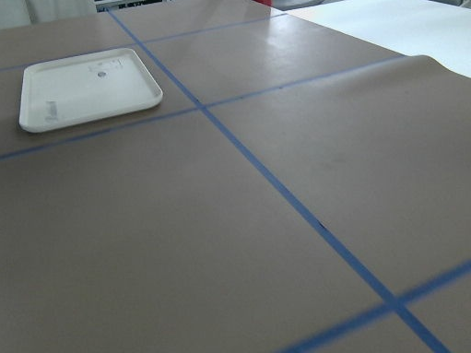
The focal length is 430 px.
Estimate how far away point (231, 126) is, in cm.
59.4
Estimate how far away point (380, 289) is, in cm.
33.4
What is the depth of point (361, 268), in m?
0.35
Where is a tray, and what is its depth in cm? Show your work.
Location: (77, 89)
Edge pixels: (21, 102), (149, 73)
Apparent span = √((149 − 21)² + (102 − 73)²) = 131 px
Real span ≈ 22.4 cm
Depth = focal length × real span ÷ apparent span = 430 × 22.4 ÷ 131 = 73.5 cm
